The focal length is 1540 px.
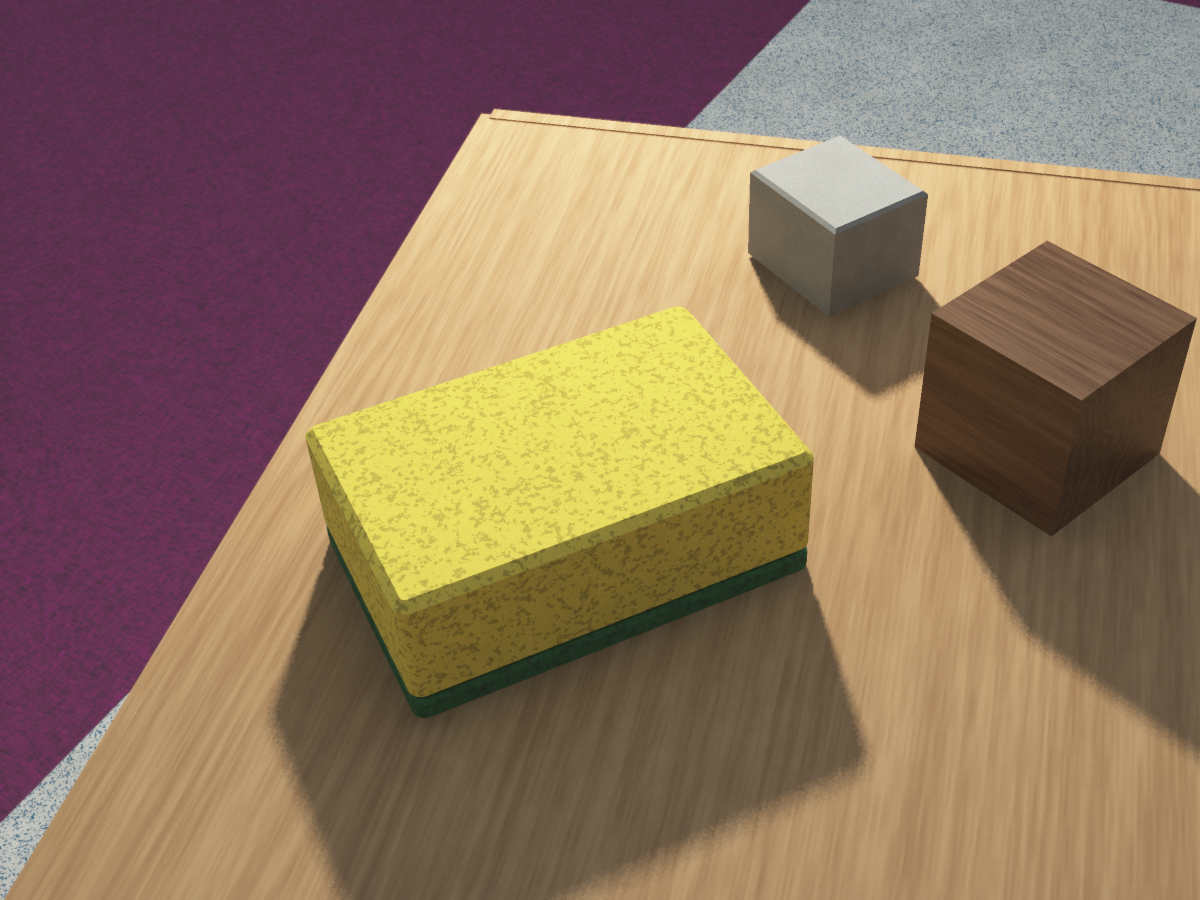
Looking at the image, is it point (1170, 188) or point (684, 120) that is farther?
point (684, 120)

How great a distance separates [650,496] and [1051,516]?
0.321 feet

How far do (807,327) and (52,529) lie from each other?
1.888 metres

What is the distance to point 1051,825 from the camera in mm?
298

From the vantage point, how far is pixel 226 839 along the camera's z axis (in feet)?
0.998

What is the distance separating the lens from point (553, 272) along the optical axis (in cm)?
43.8

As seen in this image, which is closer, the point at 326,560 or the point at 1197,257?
the point at 326,560

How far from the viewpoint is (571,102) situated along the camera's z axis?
2899 mm

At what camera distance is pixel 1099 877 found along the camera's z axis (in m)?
0.290

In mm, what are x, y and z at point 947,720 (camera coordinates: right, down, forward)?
(72, 56, 318)

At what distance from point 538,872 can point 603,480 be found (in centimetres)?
8.0

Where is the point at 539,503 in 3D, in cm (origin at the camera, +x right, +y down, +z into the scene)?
(-1.3, 1.1, 31.9)

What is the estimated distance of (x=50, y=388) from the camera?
2.341 m

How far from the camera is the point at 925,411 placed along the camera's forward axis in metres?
0.369

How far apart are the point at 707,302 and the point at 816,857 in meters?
0.176

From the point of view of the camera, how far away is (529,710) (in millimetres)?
324

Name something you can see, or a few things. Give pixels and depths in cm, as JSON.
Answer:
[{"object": "sponge", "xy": [559, 505], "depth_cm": 31.8}]

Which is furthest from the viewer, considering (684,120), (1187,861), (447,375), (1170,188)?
(684,120)
